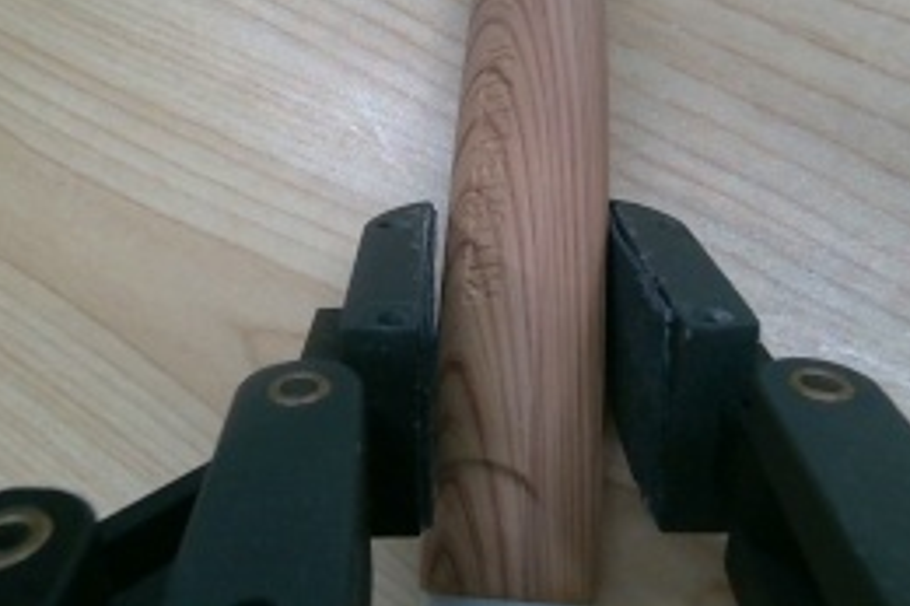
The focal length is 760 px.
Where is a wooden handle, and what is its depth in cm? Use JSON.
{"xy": [509, 541], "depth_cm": 7.7}
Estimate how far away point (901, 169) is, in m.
0.111
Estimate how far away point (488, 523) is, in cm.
7.7
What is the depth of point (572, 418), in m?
0.081
